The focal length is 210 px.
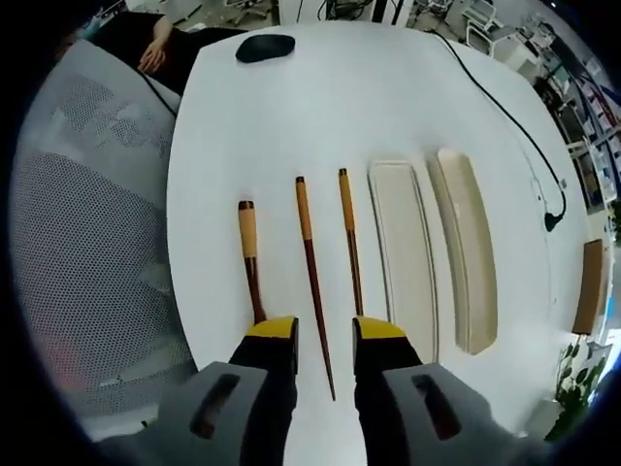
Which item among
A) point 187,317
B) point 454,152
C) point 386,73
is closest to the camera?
point 187,317

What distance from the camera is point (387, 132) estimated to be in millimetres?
217

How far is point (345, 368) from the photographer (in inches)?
6.58

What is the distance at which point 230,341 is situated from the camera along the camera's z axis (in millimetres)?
168

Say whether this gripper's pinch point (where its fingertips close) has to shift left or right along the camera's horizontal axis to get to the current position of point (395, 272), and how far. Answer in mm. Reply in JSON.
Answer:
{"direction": "right", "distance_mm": 61}

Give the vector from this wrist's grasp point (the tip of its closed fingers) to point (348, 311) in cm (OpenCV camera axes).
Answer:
(1.5, 2.3, 5.1)

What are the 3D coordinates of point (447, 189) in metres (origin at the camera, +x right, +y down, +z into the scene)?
(0.140, -0.041, 0.193)

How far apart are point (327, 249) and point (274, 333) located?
11.1 centimetres

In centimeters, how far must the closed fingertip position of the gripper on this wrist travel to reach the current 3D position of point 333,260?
6.5

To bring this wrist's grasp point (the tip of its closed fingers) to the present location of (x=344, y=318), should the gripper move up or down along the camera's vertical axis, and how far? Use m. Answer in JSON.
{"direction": "down", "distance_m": 0.030}

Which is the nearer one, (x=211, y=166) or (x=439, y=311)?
(x=439, y=311)

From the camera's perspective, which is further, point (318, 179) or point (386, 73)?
point (386, 73)

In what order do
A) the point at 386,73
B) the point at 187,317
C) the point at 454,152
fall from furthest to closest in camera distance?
1. the point at 386,73
2. the point at 454,152
3. the point at 187,317

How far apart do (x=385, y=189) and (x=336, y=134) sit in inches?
3.26

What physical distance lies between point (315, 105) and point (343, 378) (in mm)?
309

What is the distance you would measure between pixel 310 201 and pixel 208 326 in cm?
16.7

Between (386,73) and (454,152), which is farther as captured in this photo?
(386,73)

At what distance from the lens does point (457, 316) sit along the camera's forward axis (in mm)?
175

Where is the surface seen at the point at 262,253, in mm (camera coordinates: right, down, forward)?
(-55, 25, 187)

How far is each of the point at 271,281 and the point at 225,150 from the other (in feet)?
0.505

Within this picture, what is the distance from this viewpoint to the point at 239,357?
2.61 inches

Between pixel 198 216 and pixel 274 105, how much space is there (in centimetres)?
16.1

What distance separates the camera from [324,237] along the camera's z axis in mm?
192

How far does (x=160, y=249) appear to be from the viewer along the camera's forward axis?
0.202m

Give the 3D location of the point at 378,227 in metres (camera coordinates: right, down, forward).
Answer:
(0.056, 0.001, 0.194)

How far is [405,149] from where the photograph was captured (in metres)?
0.213

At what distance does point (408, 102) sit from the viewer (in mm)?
230
